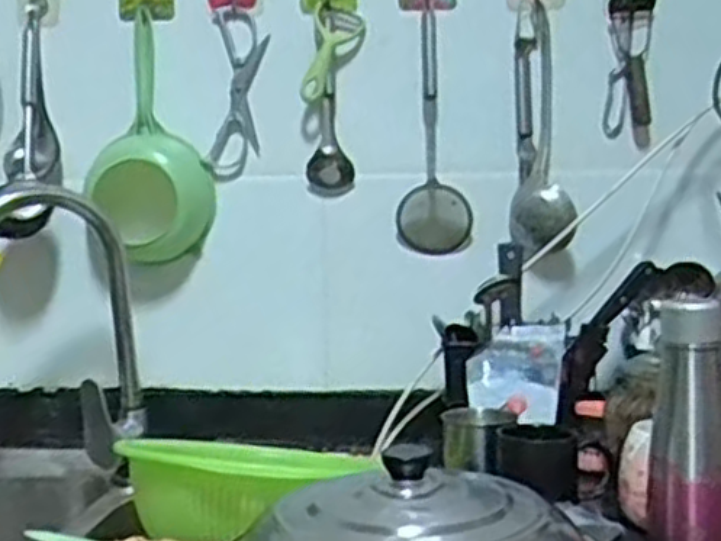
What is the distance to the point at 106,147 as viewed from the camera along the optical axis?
128.0 centimetres

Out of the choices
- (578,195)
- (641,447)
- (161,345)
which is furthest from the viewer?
(161,345)

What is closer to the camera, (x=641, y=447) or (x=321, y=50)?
(x=641, y=447)

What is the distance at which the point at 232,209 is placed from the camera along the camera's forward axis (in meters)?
1.291

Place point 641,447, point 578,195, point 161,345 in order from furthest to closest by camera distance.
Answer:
1. point 161,345
2. point 578,195
3. point 641,447

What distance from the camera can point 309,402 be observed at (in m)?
1.329

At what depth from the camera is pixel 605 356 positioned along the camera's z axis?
1.145 metres

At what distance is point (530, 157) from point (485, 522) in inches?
22.57

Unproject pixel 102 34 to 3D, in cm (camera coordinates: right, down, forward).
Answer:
(-33.7, -30.9, 127.7)

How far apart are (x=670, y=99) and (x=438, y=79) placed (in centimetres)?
28.3

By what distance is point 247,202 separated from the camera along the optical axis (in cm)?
129.0

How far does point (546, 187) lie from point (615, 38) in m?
0.200

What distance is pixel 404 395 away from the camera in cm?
125.0

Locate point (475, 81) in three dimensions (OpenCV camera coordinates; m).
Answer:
(0.145, -0.238, 1.232)

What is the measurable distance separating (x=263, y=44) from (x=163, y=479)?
1.891 feet

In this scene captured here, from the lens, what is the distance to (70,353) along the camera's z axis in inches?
52.46

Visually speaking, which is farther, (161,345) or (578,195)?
(161,345)

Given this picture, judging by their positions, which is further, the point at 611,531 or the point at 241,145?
the point at 241,145

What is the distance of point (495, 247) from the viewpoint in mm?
1191

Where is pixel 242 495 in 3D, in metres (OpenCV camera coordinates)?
(-0.110, 0.210, 0.916)

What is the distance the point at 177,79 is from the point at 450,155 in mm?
367

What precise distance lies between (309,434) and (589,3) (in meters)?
0.659

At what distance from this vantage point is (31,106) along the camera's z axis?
1284mm
